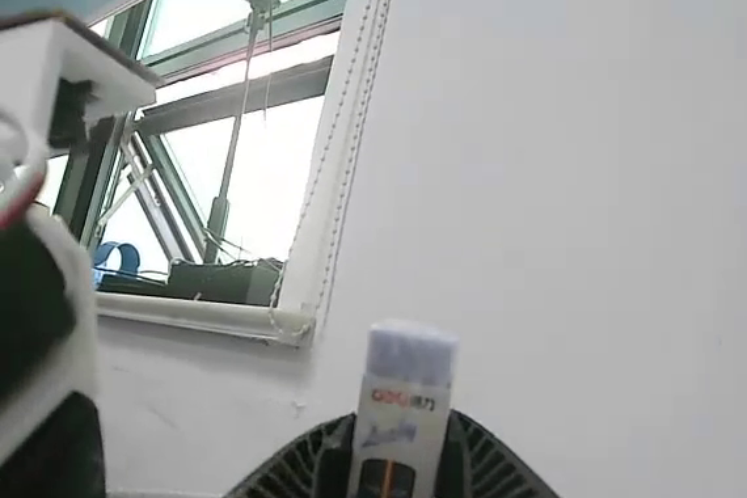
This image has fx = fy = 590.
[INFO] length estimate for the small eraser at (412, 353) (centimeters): 2
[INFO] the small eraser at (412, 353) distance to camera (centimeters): 12
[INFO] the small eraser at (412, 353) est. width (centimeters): 1
